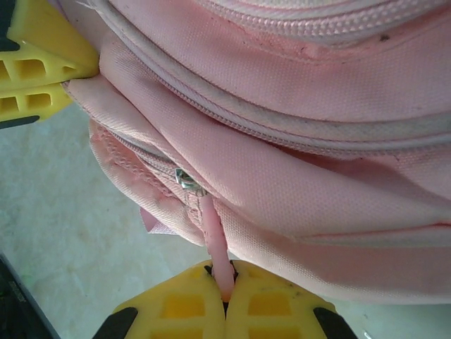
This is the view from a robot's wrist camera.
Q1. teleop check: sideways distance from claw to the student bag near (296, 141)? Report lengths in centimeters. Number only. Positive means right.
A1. 2.3

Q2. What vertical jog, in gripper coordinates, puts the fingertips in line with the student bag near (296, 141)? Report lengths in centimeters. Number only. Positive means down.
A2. -4.2

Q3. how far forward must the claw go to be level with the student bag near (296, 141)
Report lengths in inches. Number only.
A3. 0.7

